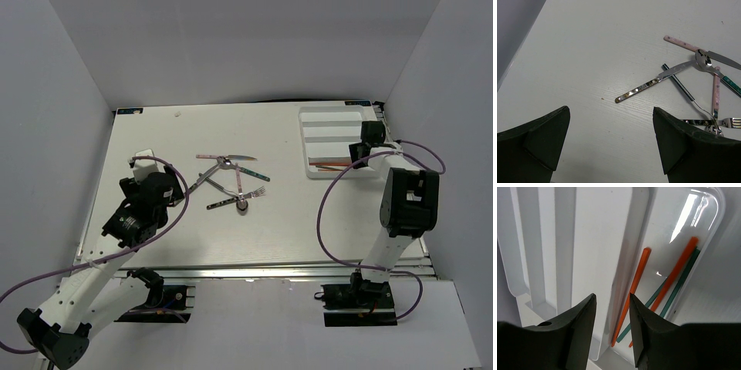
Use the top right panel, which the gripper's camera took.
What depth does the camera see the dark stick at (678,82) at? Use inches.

14.7 in.

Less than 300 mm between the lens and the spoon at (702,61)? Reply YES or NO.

NO

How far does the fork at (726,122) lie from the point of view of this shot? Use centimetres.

The fork at (726,122) sits about 35.6 cm away.

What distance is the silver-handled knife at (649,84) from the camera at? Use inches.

Depth: 14.6 in.

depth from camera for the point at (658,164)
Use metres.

Estimated at 0.333 m.

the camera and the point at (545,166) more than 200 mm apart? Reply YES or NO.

NO

